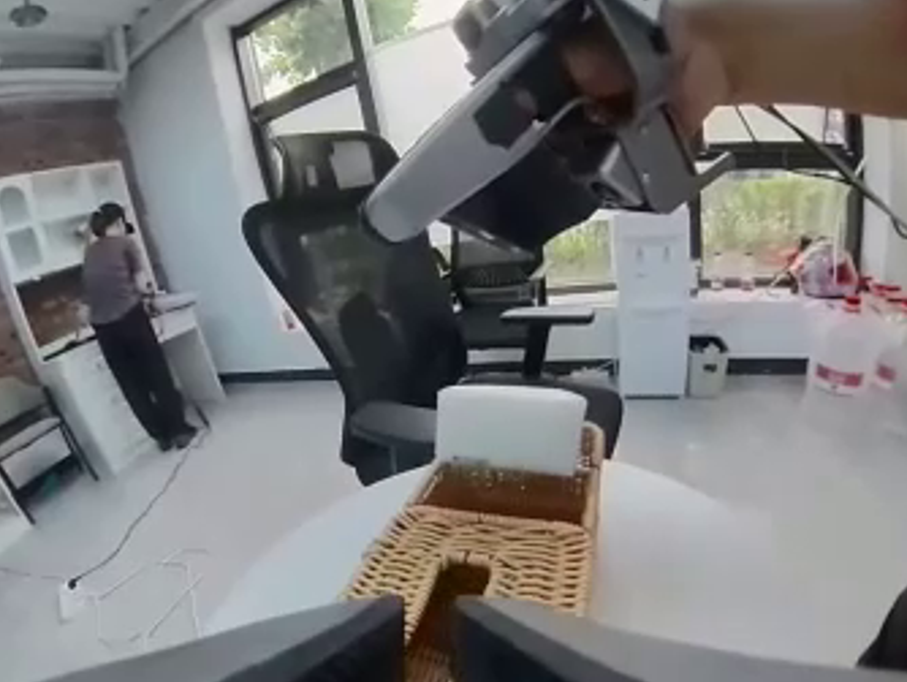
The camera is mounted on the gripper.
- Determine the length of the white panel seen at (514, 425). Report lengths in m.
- Approximately 0.108 m.
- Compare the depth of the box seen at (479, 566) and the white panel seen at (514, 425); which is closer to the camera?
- The box.
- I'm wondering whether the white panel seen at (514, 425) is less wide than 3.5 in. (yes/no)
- Yes.
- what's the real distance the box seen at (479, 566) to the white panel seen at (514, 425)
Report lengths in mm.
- Approximately 102 mm.
